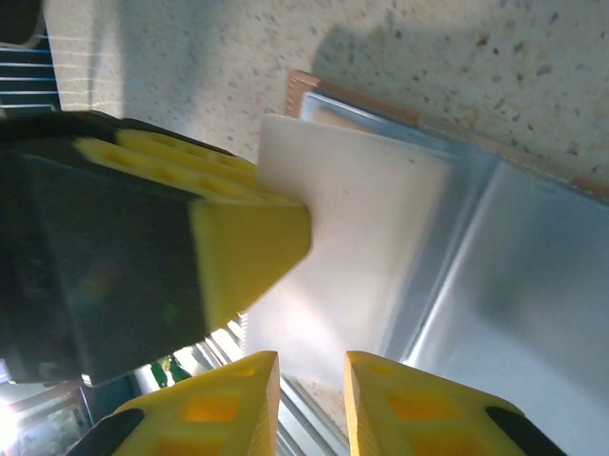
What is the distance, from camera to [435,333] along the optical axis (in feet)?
0.383

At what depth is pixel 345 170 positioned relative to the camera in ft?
0.338

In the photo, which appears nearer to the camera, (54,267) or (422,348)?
(54,267)

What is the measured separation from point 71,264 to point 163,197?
0.026 meters

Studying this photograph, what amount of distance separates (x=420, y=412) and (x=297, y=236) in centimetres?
5.4

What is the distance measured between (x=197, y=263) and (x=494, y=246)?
0.251 feet

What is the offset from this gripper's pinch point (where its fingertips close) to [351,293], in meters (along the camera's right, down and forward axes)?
(0.013, -0.016, 0.023)

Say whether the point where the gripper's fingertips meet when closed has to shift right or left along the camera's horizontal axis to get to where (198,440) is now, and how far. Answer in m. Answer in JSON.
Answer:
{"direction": "left", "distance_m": 0.018}

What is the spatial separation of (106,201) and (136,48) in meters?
0.234

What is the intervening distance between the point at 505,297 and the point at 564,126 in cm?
4.4

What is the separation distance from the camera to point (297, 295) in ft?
0.409

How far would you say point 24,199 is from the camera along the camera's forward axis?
78 mm

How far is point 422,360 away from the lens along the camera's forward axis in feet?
0.406

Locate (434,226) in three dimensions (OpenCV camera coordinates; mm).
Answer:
(36, -1, 104)

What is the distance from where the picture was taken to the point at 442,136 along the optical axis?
10.7 centimetres

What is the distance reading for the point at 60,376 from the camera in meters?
0.096

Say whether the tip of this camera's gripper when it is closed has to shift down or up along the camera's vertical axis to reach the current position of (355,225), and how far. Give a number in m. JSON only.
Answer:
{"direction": "up", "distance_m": 0.036}

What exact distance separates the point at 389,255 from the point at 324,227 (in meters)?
0.021

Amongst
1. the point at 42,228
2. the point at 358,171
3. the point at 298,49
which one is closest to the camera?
the point at 42,228

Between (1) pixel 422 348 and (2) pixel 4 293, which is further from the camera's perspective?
(1) pixel 422 348

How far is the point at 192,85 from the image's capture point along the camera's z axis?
0.212 metres

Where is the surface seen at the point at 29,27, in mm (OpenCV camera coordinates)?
(-78, -58, 105)

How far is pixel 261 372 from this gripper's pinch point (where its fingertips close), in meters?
0.020

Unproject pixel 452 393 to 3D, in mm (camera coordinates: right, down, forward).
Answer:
(27, 30, 67)

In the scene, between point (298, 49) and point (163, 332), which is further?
point (298, 49)

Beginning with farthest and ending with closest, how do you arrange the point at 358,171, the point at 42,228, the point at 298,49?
the point at 298,49
the point at 358,171
the point at 42,228

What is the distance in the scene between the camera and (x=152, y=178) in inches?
3.40
